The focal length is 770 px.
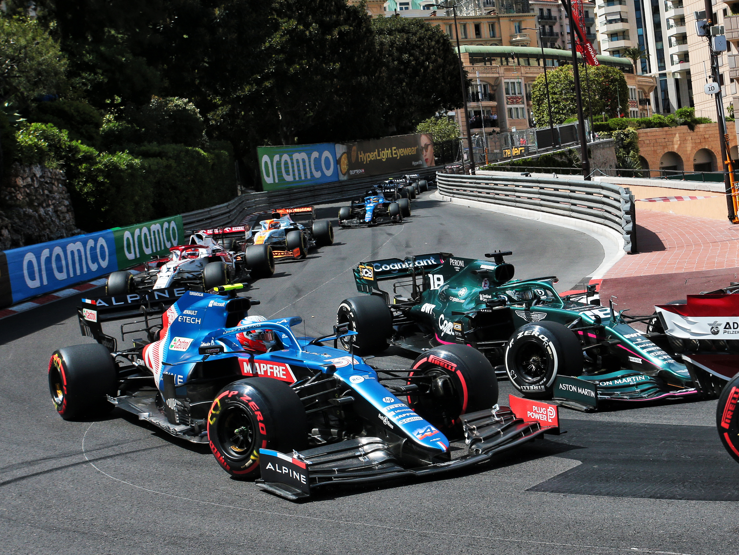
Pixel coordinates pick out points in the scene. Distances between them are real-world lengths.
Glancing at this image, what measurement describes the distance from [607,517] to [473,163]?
44.3 meters

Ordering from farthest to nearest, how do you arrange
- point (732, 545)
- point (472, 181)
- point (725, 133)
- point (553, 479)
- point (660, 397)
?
point (472, 181)
point (725, 133)
point (660, 397)
point (553, 479)
point (732, 545)

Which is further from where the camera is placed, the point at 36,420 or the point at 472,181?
the point at 472,181

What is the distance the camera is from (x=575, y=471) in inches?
223

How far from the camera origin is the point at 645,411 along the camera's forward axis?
7.18 meters

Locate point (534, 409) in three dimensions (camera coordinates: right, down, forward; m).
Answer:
(1.38, 1.10, 6.43)

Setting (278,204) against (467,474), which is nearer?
(467,474)

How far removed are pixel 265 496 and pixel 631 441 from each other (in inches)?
116

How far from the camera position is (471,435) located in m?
6.08

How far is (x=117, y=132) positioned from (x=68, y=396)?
92.5 feet

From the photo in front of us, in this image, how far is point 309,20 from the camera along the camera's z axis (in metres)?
48.9

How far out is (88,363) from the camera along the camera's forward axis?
8.11 m

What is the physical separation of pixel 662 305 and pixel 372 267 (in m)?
4.39

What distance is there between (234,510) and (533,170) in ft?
147

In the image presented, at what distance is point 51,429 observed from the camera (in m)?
7.90

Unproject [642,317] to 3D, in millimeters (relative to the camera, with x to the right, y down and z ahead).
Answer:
(3037, 442, 8585)

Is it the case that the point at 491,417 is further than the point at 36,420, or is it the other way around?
the point at 36,420

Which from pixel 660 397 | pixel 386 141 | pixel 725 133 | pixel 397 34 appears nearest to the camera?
pixel 660 397

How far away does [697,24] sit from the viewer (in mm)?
25545

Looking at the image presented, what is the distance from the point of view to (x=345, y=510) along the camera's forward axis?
5.23m

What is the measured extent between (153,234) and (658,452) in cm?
2098

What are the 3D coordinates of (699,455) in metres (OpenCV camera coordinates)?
(2.43, 1.31, 5.70)

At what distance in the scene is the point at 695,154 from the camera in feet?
250
